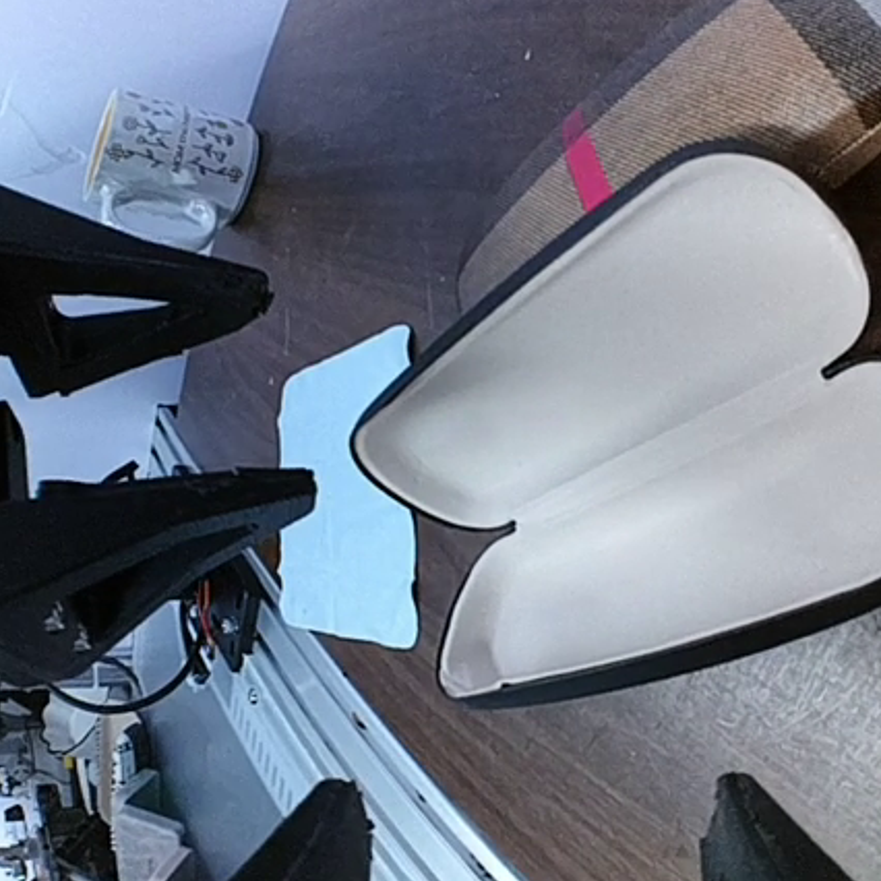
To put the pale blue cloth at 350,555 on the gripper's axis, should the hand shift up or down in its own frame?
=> For pointing at the pale blue cloth at 350,555, the required vertical shift in the gripper's frame is down.
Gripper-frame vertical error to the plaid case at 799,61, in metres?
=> The gripper's vertical error to the plaid case at 799,61, expressed in its own frame, is 0.110 m up.
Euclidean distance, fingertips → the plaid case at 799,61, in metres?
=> Measured from the fingertips, the plaid case at 799,61 is 0.154 m away.
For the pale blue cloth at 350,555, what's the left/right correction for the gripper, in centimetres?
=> The off-center distance of the pale blue cloth at 350,555 from the gripper centerline is 8.3 cm left.
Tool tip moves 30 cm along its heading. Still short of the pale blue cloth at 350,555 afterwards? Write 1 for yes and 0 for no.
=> 0
